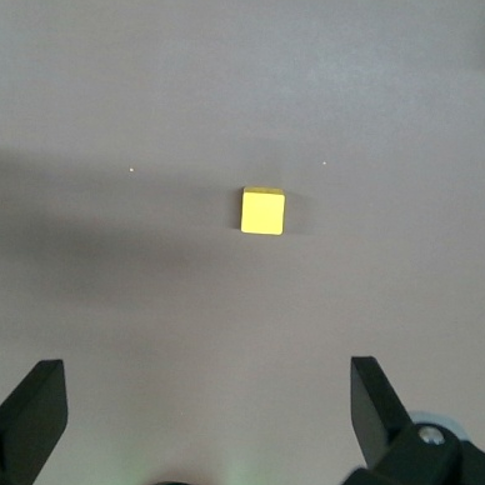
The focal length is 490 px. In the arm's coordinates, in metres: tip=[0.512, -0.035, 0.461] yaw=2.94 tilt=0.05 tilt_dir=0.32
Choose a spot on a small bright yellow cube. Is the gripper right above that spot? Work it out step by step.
Small bright yellow cube: at (264, 201)
Going straight down, the gripper lands at: (244, 190)
Gap right in the image ≈ 0.023 m
Gap up in the image ≈ -0.013 m
Image right, in the arm's axes = (cos(yaw), sin(yaw)) = (cos(2.94), sin(2.94)) = (-0.980, 0.200)
Image up, in the arm's axes = (-sin(yaw), cos(yaw)) = (-0.200, -0.980)
Move = gap right × image right + gap up × image up = 0.023 × (-0.980, 0.200) + (-0.013) × (-0.200, -0.980) = (-0.020, 0.017) m
Target = tip + move = (0.512, -0.035) + (-0.020, 0.017) = (0.492, -0.018) m
Distance to move = √((-0.020)² + 0.017²) = 0.026 m
Lined up (within 0.02 m)? 0.026 ≥ 0.02, so no
